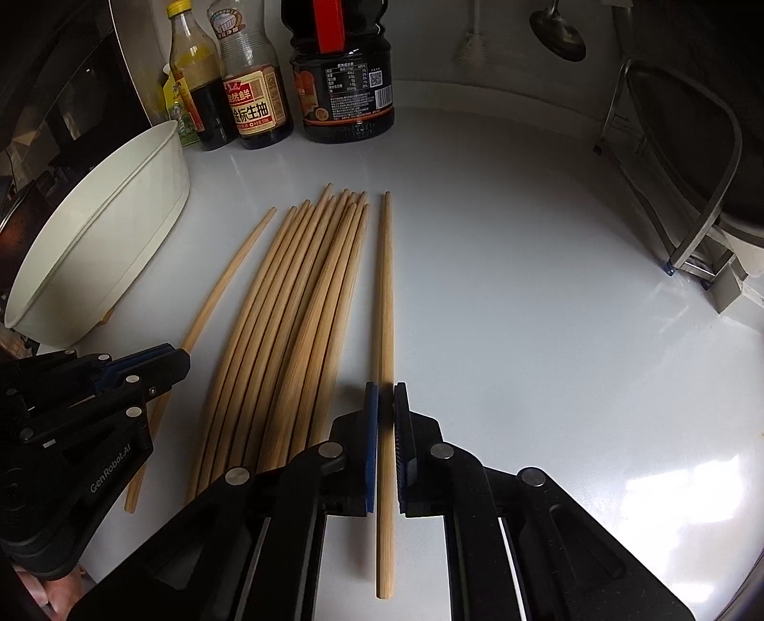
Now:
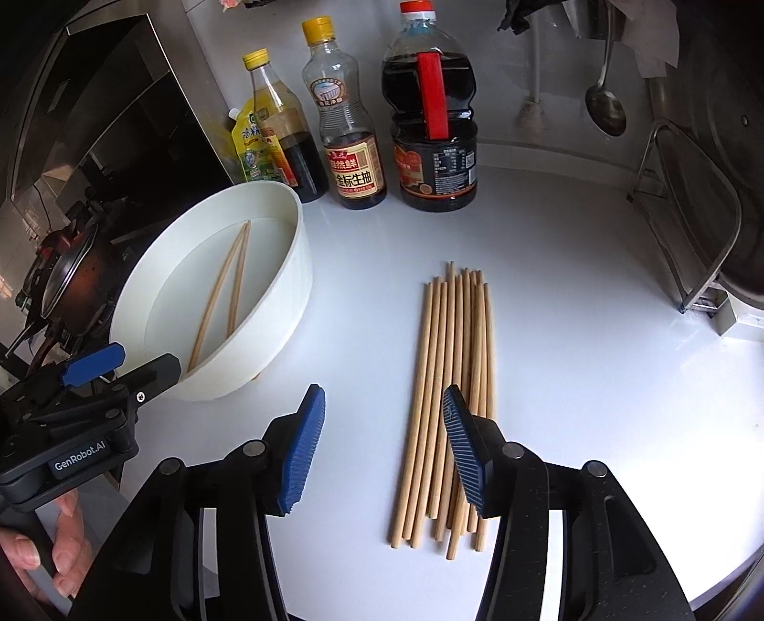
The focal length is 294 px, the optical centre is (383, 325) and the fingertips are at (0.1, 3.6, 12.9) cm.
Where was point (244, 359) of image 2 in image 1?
[83, 293]
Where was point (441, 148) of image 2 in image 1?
[335, 63]
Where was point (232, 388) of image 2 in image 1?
[80, 332]
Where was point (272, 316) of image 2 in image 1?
[108, 241]
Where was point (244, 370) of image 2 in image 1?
[86, 308]
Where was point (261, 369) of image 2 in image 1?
[107, 310]
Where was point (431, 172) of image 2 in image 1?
[325, 92]
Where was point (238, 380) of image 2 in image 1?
[83, 321]
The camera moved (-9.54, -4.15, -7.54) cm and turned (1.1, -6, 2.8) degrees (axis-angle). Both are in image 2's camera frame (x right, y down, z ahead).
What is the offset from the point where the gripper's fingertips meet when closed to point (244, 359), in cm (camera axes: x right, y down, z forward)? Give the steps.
Same point in image 1: (83, 293)
Lens distortion: too large to triangulate
Depth ≈ 22.4 cm
Right of the camera ≈ -11.6 cm
Down from the camera ≈ 2.8 cm
Offset = (right, down, depth) - fingertips = (-11.6, 2.8, 22.4) - (0.1, 3.6, 12.9) = (-11.7, -0.8, 9.5) cm
Would the fingertips close on that exact spot? no
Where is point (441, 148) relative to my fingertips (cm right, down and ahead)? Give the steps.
Same point in image 1: (335, 63)
Lens distortion: too large to triangulate
Depth ≈ 26.2 cm
Right of the camera ≈ 6.0 cm
Down from the camera ≈ -18.4 cm
Offset = (right, down, depth) - fingertips = (6.0, -18.4, 26.2) - (0.1, 3.6, 12.9) = (5.9, -22.0, 13.3) cm
Would the fingertips close on that exact spot? no
